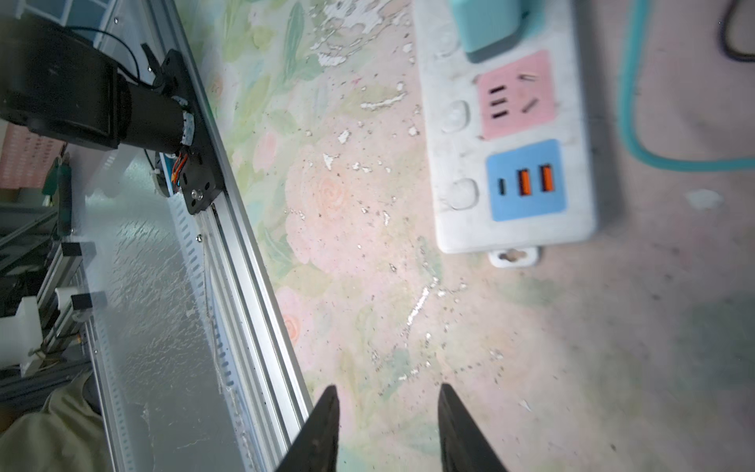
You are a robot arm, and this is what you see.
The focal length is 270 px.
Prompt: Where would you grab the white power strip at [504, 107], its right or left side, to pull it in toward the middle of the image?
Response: Left

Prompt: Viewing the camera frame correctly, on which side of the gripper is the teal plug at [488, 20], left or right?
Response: Right

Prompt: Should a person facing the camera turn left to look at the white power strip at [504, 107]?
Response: Yes

